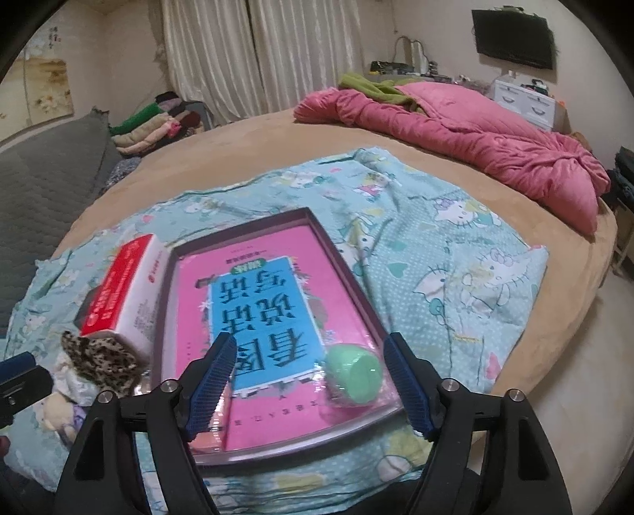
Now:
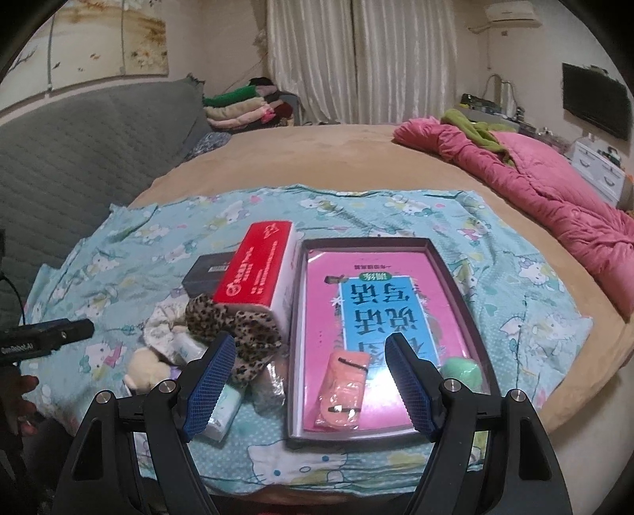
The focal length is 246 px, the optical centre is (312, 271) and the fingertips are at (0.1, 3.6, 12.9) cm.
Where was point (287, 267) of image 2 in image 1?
[142, 283]
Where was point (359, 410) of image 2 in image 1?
[226, 427]
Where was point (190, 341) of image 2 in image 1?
[74, 378]
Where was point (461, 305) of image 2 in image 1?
[348, 275]
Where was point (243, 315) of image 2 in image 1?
[94, 343]
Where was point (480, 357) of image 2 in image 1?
[380, 335]
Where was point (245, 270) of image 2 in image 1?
[104, 297]
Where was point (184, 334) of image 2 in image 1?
[71, 372]
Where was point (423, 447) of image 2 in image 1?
[316, 465]
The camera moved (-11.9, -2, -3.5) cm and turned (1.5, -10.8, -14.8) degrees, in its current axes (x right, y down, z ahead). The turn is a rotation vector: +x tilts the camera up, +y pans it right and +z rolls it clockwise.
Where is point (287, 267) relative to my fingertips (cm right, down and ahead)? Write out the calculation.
Match in image 1: (142, 283)
Lens distortion: too large to triangulate
Estimated depth ≈ 30.5 cm
Right of the camera = (x - centre x) × depth / focal length = (287 - 312) × 30.5 / 246 = -3.1 cm
Down from the camera = (y - centre y) × depth / focal length = (267 - 271) × 30.5 / 246 = -0.5 cm
From the fingertips = (right, down, depth) - fingertips = (-3.1, -0.5, 30.5) - (0.1, 3.6, 12.9) = (-3.2, -4.1, 17.6) cm
Would closing now pinch that exact spot? no
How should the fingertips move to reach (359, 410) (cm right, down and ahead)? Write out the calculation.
Match in image 1: (226, 427)
Lens distortion: too large to triangulate
Estimated depth ≈ 20.4 cm
Right of the camera ≈ 4.5 cm
Down from the camera ≈ 13.2 cm
From the fingertips = (right, down, depth) - fingertips = (4.5, 13.2, 20.4) - (0.1, 3.6, 12.9) = (4.4, 9.6, 7.5) cm
Would closing now pinch that exact spot? no
